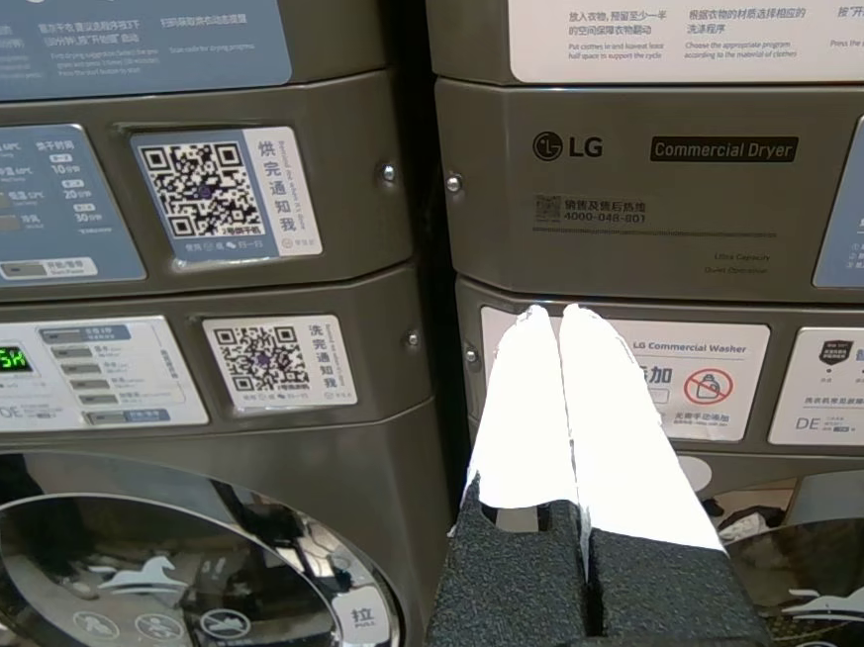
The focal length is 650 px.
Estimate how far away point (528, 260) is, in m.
0.415
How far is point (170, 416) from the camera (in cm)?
52.3
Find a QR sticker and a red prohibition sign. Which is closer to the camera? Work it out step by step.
QR sticker: at (199, 174), depth ≈ 40.2 cm
Red prohibition sign: at (710, 385), depth ≈ 46.4 cm
Comparison: 40.2 < 46.4
Closer: QR sticker
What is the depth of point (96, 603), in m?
0.719
